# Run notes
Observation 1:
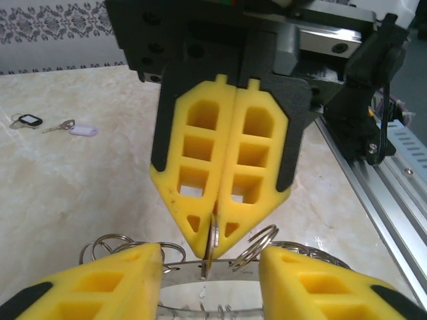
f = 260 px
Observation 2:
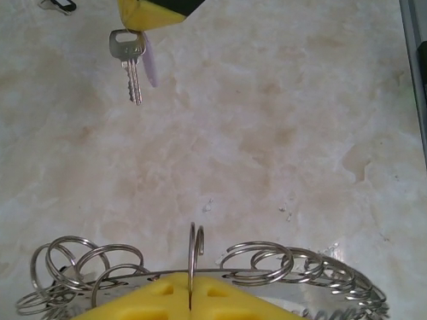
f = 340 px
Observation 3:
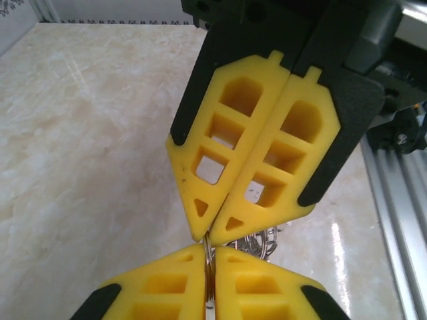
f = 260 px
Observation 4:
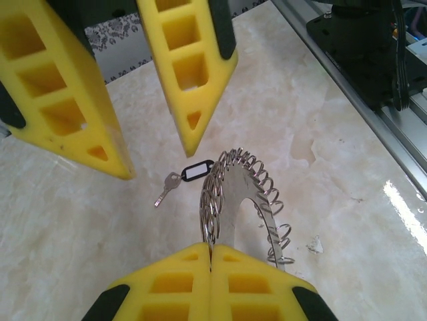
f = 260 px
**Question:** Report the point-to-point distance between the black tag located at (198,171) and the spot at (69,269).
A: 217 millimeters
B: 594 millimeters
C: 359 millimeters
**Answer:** A

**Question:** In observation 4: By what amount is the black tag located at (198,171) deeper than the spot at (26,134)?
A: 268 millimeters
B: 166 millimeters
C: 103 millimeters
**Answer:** A

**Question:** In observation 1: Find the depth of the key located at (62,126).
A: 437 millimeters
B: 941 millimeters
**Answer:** A

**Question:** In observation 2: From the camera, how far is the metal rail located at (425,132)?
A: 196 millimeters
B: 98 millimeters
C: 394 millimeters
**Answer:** C

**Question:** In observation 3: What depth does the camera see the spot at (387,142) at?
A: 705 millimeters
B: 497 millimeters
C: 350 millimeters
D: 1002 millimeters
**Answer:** C

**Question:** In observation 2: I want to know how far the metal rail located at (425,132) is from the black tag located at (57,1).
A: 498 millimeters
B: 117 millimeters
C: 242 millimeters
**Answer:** A

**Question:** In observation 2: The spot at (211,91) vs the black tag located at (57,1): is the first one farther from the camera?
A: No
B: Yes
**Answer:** A

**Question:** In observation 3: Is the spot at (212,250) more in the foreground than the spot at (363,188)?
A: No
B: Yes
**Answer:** B

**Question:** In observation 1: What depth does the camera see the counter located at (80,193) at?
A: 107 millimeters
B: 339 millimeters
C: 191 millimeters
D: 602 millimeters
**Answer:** B

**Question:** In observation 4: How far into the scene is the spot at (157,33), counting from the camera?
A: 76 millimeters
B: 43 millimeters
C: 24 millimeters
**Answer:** A

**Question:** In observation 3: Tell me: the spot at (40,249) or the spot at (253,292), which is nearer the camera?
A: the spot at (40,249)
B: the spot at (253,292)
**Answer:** B

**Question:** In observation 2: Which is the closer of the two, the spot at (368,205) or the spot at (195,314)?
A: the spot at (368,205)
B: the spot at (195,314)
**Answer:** B

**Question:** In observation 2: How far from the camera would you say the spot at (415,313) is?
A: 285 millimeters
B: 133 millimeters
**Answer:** A

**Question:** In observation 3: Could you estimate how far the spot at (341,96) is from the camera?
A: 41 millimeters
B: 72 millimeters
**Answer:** B

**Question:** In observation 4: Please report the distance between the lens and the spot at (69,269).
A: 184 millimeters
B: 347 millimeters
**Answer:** B

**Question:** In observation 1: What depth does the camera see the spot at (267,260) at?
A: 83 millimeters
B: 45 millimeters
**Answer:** A

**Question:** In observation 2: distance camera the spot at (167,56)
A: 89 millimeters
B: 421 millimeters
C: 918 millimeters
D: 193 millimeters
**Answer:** B

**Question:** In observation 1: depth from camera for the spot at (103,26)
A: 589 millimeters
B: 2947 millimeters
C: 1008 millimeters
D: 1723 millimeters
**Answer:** A

